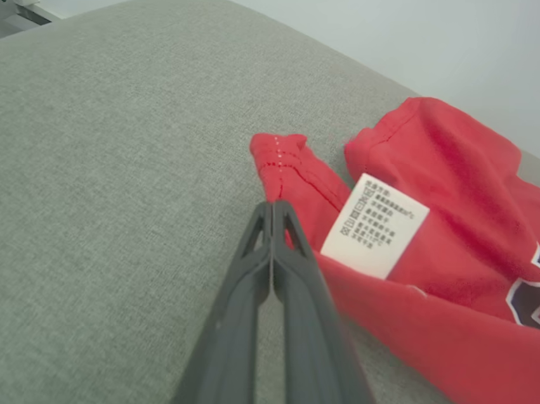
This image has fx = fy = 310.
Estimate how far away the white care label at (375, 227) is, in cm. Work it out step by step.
Actual size ≈ 3.4 cm
Edges: (353, 268), (397, 190)
Size in pixels = √((397 - 353)² + (268 - 190)²) = 90 px
Distance from the camera = focal length · actual size / size in pixels = 310 · 3.4 / 90 = 11.7 cm
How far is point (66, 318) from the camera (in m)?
0.133
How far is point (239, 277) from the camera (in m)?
0.077
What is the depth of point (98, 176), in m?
0.173
